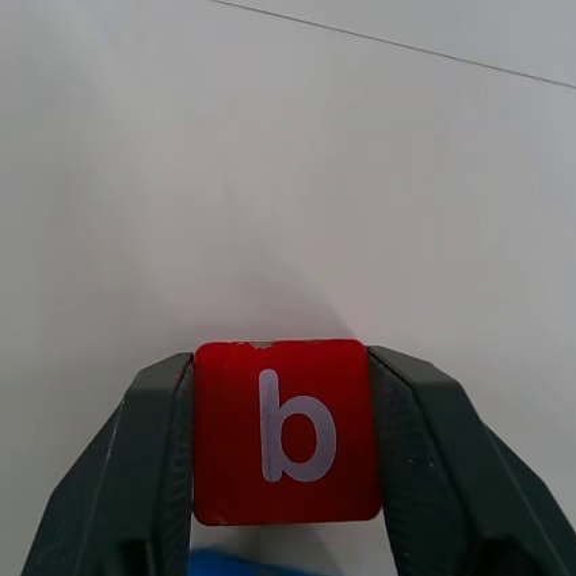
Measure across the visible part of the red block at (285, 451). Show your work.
Actual size ≈ 3.0 cm
Endpoints: (283, 341), (287, 521)
Size in pixels = √((287 - 283)² + (521 - 341)²) = 180 px
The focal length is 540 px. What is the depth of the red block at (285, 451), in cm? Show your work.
Depth = focal length · actual size / size in pixels = 540 · 3.0 / 180 = 9.0 cm
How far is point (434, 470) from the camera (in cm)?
6.5
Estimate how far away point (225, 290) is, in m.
0.112
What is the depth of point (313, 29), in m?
0.138
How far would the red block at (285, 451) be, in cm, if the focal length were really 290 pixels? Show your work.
Depth = focal length · actual size / size in pixels = 290 · 3.0 / 180 = 4.8 cm
